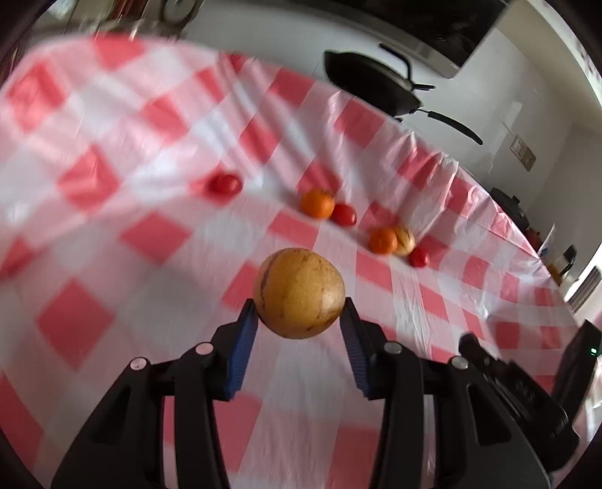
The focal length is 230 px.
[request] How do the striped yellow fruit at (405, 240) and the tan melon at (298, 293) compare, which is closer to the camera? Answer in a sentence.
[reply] The striped yellow fruit at (405, 240) and the tan melon at (298, 293) differ in depth, and the closer of them is the tan melon.
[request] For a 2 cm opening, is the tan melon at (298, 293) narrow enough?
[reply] nope
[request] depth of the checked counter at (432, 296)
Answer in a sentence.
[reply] The estimated depth of the checked counter at (432, 296) from the camera is 30.3 cm.
